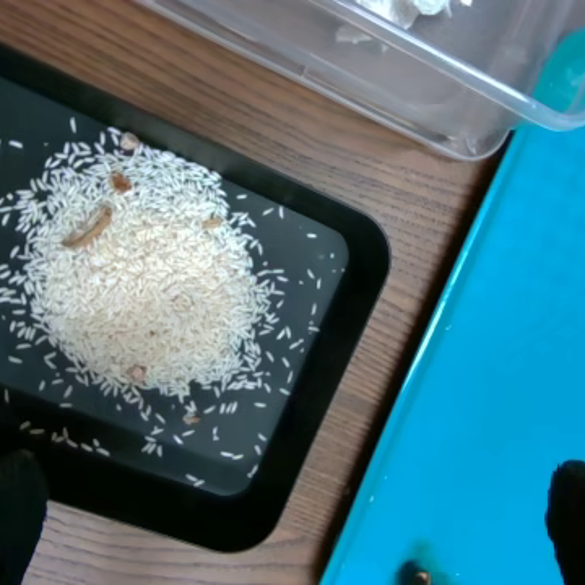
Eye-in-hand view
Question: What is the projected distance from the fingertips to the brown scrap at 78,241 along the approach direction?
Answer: ~18.3 cm

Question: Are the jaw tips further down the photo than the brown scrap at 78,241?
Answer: Yes

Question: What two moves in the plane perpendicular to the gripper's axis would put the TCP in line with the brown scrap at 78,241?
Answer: Left 11.2 cm, down 2.2 cm

